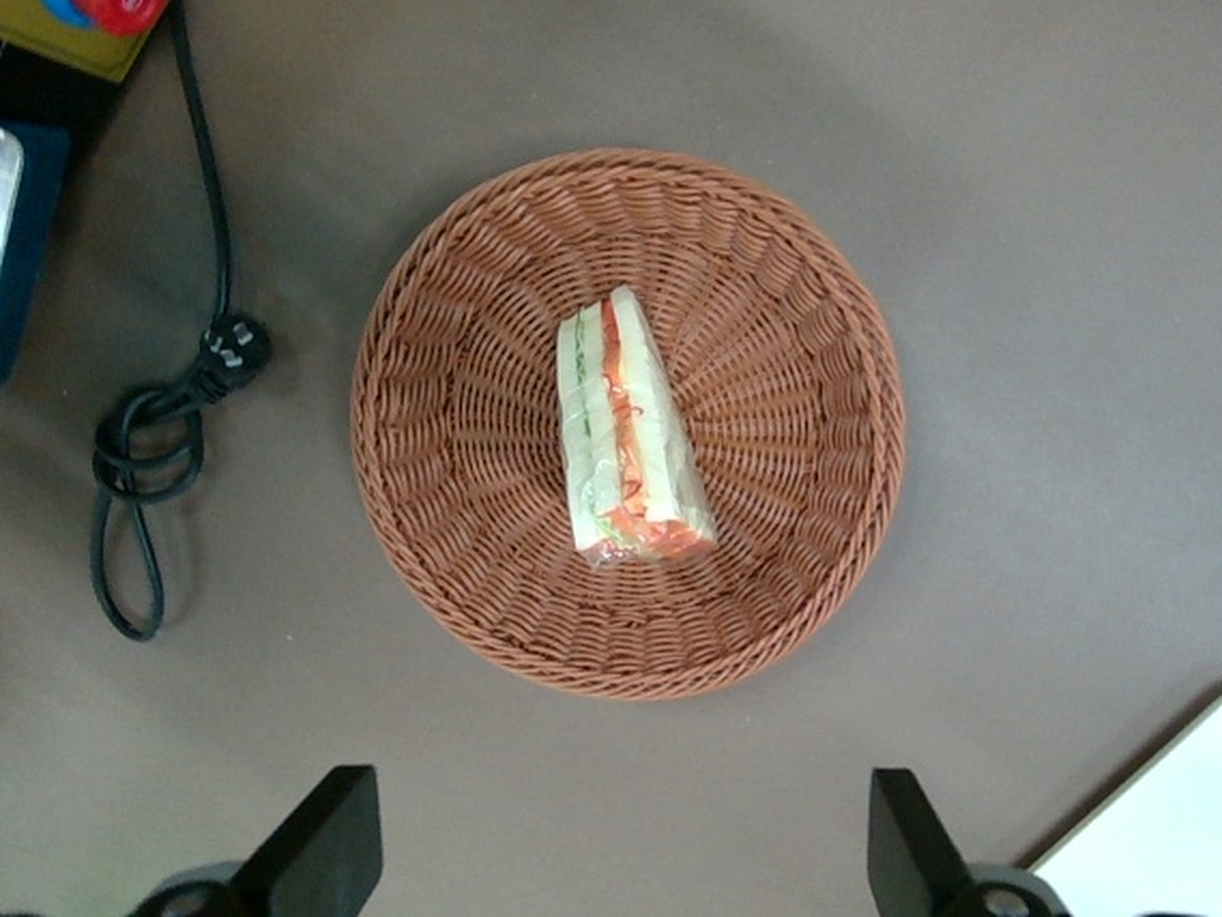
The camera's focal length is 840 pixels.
which direction does the sandwich need to be dragged to reach the basket at x=817, y=548, right or left?
Answer: right
Does the basket at x=817, y=548 measure narrower than 52 centimetres? Answer yes or no.
Answer: Yes.
